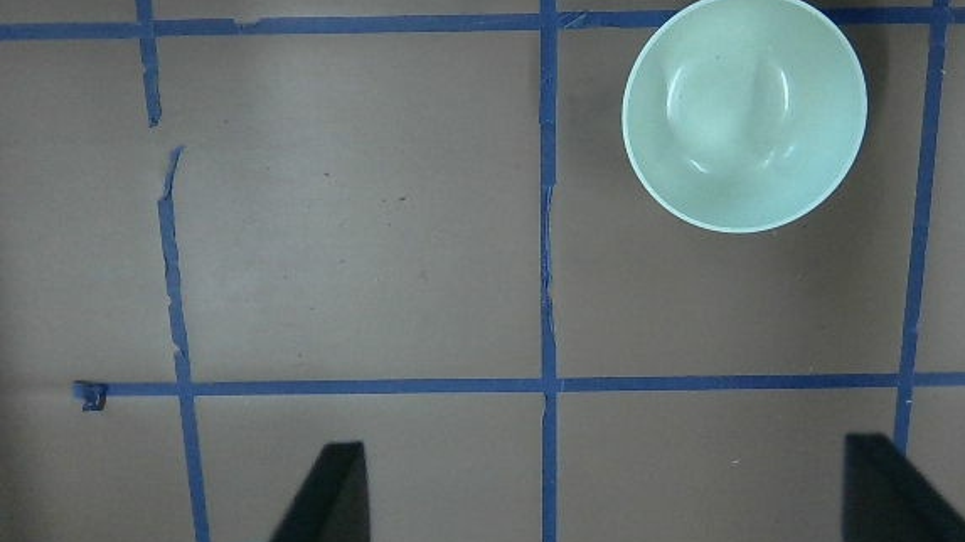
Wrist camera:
Operator: Along the tool's pointing axis, how far past the tip is the green bowl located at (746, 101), in meters?
Robot: About 0.325 meters.
Operator: For the green bowl, what's the left/right correction for the gripper, in meters?
Robot: About 0.109 meters right.
Operator: Say whether I should move up or down, in my camera's view, to point at the green bowl.
Robot: Up, as the camera sees it.
